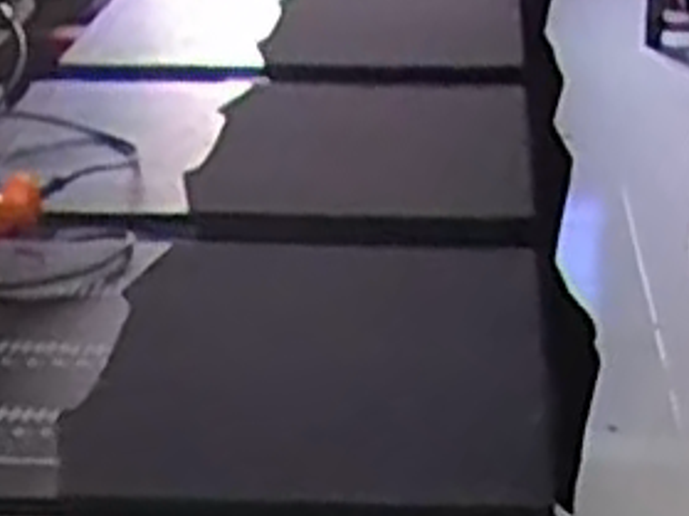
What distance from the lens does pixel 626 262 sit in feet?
9.277

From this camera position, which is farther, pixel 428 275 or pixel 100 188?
pixel 100 188

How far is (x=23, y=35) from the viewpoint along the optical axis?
1785 mm

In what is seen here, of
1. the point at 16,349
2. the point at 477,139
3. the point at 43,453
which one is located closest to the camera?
the point at 43,453

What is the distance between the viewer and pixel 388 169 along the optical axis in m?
1.305

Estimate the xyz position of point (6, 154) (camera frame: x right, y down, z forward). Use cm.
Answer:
(-34.8, -10.7, 146.7)

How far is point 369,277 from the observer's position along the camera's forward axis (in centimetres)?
114.2

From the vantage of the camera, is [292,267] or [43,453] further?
[292,267]

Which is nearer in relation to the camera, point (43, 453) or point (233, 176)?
point (43, 453)

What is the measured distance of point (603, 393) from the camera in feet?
8.901

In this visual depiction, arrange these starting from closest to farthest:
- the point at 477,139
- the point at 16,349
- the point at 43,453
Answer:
the point at 43,453, the point at 16,349, the point at 477,139

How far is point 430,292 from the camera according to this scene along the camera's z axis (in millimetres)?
1115

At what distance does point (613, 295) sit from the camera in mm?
2805

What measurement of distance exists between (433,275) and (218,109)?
51.6 cm

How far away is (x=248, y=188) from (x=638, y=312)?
1.541 metres

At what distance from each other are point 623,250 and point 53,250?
5.867 feet

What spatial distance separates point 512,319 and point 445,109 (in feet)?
0.957

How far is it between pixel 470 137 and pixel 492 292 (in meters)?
0.259

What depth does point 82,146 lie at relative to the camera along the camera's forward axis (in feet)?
4.808

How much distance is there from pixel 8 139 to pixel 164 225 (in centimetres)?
26.0

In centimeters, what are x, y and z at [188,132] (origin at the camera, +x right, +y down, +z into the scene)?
(-16.2, -13.1, 147.9)

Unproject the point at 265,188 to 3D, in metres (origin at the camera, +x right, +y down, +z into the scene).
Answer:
(-0.076, -0.067, 1.369)

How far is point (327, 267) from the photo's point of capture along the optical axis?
3.788ft
